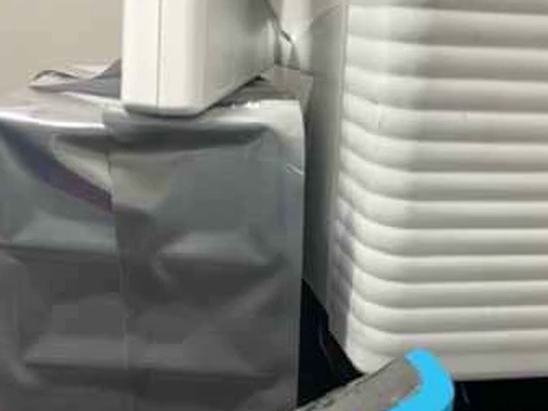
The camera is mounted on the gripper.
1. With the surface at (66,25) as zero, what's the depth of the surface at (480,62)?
I'd say -29.7 inches.
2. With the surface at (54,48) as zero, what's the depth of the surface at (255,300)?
I'd say -29.0 inches.
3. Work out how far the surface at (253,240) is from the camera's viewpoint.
Close to 7.8 inches.
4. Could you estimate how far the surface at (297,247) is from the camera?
It's 7.8 inches away.
